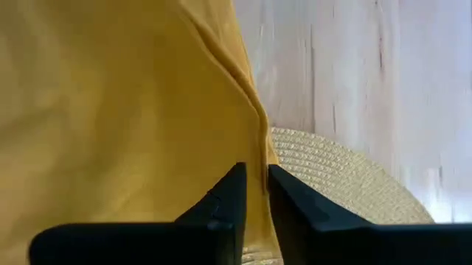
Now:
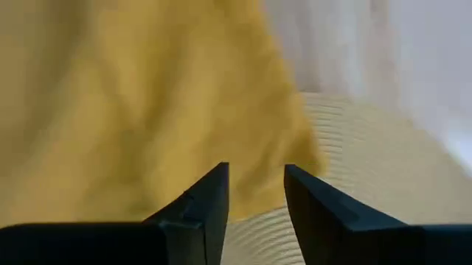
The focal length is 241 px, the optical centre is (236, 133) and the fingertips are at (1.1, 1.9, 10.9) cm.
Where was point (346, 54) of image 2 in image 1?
[347, 98]
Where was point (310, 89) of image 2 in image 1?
[297, 128]
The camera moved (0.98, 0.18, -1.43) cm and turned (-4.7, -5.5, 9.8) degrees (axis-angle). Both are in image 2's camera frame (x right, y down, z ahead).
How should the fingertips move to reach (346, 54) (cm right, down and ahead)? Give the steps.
In image 1: (347, 98)
Lens distortion: small
Without the rotation = (347, 98) rotated by (4.7, 5.5, -9.8) degrees = (369, 53)
Disparity in x = 369 - 346 = 23 px
Pixels from centre = 369 - 236 = 133 px
Depth = (focal length × move right - pixels from centre × move ahead) / disparity = (241 × 0.98 - 133 × (-1.43)) / 23 = (236.18 - (-190.19)) / 23 = 426.37 / 23 = 18.5 cm
Right of the camera = (x - centre x) × depth / focal length = (346 - 236) × 18.5 / 241 = 8.4 cm
Down from the camera = (y - centre y) × depth / focal length = (54 - 133) × 18.5 / 241 = -6.1 cm
From the fingertips = (right, down, depth) - fingertips = (8.4, -6.1, 18.5) - (1.1, 1.9, 10.9) = (7.3, -8.0, 7.6) cm
Is that point where the fingertips would close? no
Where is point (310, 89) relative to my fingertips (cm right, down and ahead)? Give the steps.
In image 1: (297, 128)
Lens distortion: small
Without the rotation = (297, 128) rotated by (4.7, 5.5, -9.8) degrees = (319, 95)
Disparity in x = 319 - 310 = 9 px, too small to triangulate
Depth by eye ≈ 18.9 cm
Right of the camera = (x - centre x) × depth / focal length = (310 - 236) × 18.9 / 241 = 5.8 cm
Down from the camera = (y - centre y) × depth / focal length = (89 - 133) × 18.9 / 241 = -3.5 cm
From the fingertips = (right, down, depth) - fingertips = (5.8, -3.5, 18.9) - (1.1, 1.9, 10.9) = (4.7, -5.4, 8.0) cm
Is that point where the fingertips would close? no
